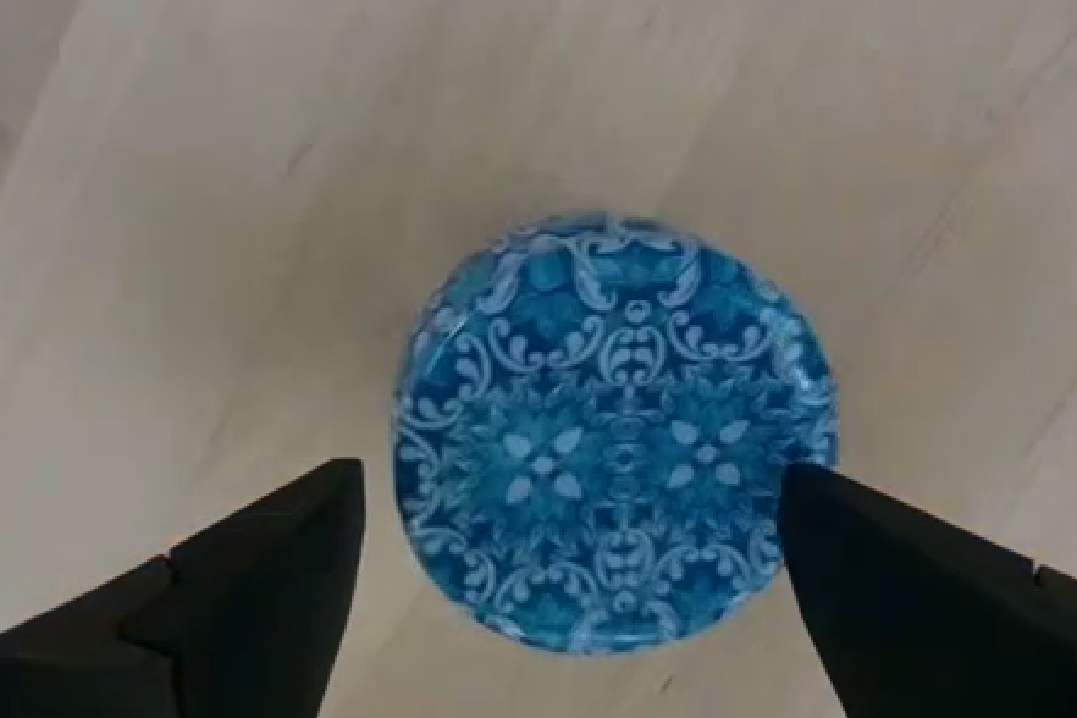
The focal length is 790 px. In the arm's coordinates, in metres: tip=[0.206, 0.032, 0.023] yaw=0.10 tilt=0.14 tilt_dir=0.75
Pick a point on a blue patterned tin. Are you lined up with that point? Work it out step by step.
Blue patterned tin: at (614, 433)
Going straight down, the gripper lands at: (569, 494)
Gap right in the image ≈ 0.006 m
Gap up in the image ≈ 0.009 m
Image right, in the arm's axes = (cos(yaw), sin(yaw)) = (cos(0.10), sin(0.10)) = (0.995, 0.100)
Image up, in the arm's axes = (-sin(yaw), cos(yaw)) = (-0.100, 0.995)
Move = gap right · image right + gap up · image up = 0.006 · (0.995, 0.100) + 0.009 · (-0.100, 0.995) = (0.005, 0.010) m
Goal = tip + move = (0.206, 0.032) + (0.005, 0.010) = (0.211, 0.042) m
Length of the move = √(0.005² + 0.010²) = 0.011 m
Lined up (within 0.02 m)? 0.011 < 0.02, so yes
